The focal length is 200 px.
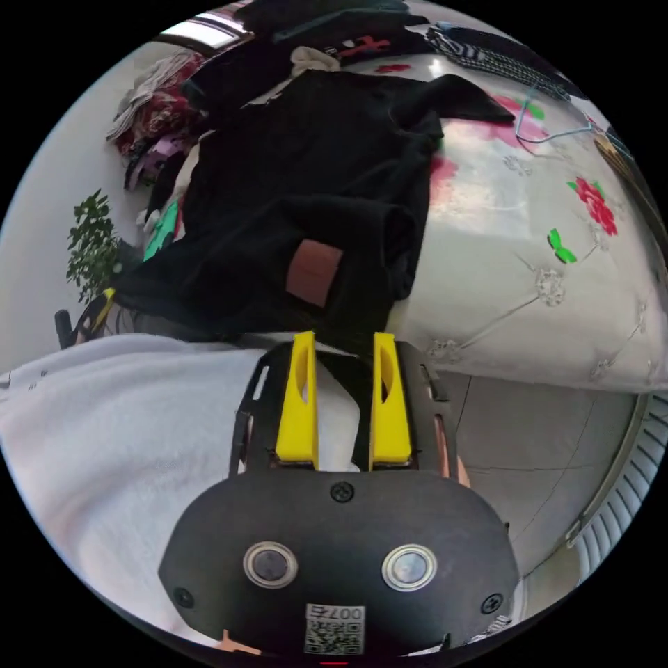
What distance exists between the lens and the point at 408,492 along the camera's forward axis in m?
0.042

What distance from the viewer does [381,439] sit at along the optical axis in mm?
63

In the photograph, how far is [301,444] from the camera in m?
0.062

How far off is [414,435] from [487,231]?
0.161 metres

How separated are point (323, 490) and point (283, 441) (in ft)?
0.082

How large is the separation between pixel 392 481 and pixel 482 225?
182mm

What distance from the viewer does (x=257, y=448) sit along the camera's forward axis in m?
0.061

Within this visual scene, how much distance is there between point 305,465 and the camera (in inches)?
2.31

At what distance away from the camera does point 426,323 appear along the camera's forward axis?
0.486 feet

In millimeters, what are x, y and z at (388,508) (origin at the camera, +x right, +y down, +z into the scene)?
(14, 43, 39)

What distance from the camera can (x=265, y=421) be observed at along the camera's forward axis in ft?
0.229

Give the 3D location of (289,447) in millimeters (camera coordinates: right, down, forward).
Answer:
(-16, 36, 61)

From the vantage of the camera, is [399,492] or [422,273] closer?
[399,492]

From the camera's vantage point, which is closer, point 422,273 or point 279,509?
point 279,509

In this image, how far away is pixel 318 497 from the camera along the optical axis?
42 mm

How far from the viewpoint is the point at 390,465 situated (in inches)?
2.27

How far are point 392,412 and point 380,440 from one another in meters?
0.013

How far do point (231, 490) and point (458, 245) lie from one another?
192 millimetres

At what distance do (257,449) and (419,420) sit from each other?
0.199 feet

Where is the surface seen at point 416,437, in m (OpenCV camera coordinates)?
(0.029, 0.034, 0.062)
